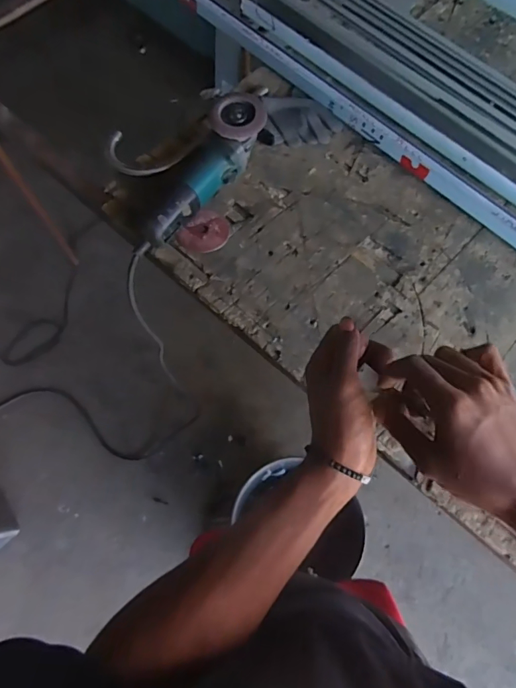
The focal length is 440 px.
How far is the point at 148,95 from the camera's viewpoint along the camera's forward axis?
2100 mm

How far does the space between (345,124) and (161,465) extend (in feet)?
3.510

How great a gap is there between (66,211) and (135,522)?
3.521 ft

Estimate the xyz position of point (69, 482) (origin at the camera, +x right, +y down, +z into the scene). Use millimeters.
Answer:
(-580, 426, 1378)

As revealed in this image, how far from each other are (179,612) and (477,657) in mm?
1288

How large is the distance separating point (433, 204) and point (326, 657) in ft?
2.334

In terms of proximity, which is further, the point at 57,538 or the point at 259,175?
the point at 57,538

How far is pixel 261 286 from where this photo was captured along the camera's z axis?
0.722 m

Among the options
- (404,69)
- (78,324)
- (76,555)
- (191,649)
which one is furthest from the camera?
(78,324)

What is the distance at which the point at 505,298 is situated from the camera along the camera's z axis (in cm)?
71.5

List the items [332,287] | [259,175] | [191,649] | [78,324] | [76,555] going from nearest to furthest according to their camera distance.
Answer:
[191,649] < [332,287] < [259,175] < [76,555] < [78,324]

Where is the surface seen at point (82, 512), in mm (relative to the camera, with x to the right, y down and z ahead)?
(-532, 513, 1359)

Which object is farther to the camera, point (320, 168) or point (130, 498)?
point (130, 498)

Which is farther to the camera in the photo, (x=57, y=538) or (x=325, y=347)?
(x=57, y=538)

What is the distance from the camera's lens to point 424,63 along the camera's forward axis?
88.9 centimetres

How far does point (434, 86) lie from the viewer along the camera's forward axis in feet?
2.854

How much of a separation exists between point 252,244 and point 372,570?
104.4 centimetres

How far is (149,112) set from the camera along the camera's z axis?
213.0 cm

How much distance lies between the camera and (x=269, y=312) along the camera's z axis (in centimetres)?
70.6

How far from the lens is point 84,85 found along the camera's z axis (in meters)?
1.944

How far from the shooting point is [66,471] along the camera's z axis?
4.567ft

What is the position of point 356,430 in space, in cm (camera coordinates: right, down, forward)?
(7.8, 6.8, 34.9)

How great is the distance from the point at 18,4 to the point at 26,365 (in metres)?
1.013
